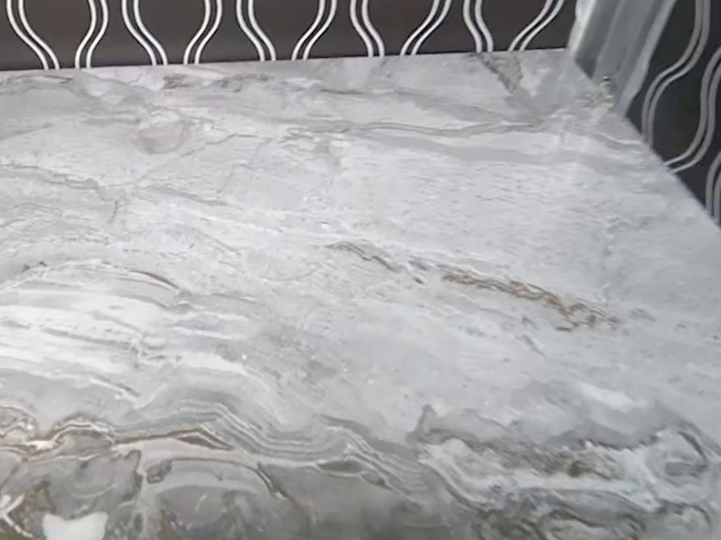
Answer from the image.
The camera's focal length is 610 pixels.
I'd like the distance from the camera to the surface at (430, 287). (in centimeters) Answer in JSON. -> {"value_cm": 28.7}
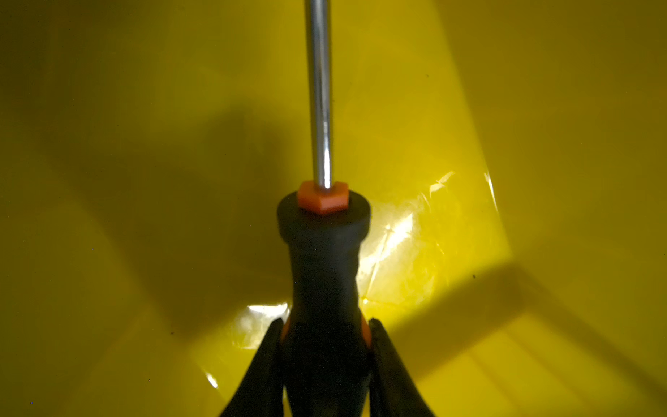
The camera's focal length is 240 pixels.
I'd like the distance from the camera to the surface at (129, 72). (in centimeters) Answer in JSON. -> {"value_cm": 8.4}
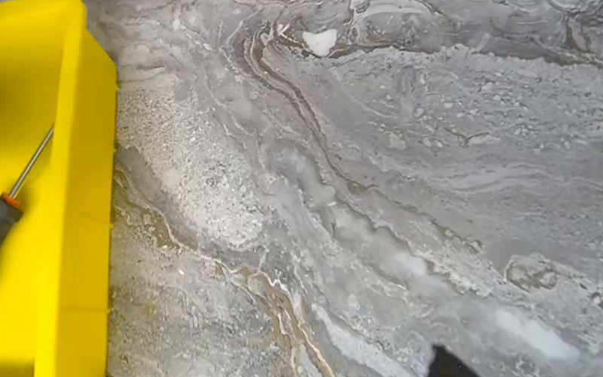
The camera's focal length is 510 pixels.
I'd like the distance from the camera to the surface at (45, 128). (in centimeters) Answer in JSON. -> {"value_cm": 32.8}
